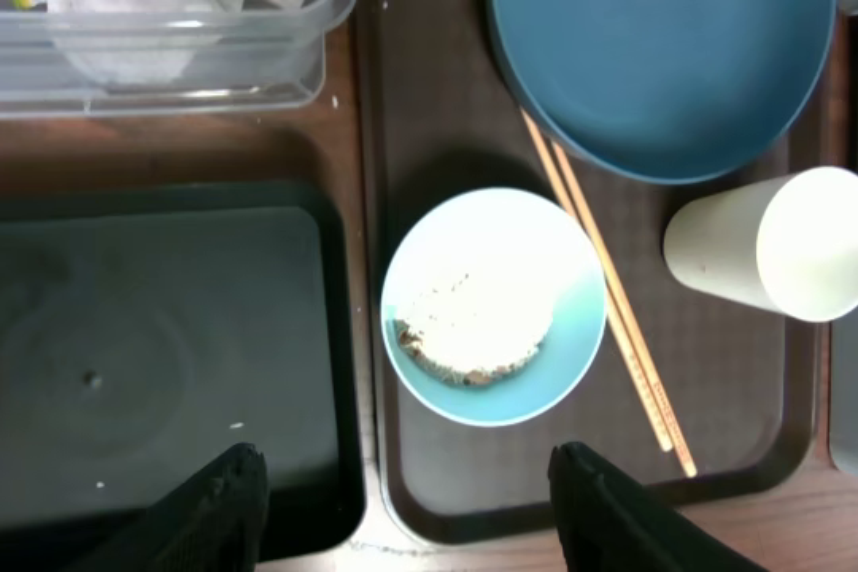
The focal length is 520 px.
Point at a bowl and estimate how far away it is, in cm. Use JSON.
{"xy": [498, 224], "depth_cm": 27.9}
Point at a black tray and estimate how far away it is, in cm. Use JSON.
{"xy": [123, 320], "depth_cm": 26.8}
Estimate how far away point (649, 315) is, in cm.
33.0
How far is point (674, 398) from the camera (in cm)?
33.8
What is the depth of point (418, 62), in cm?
28.8
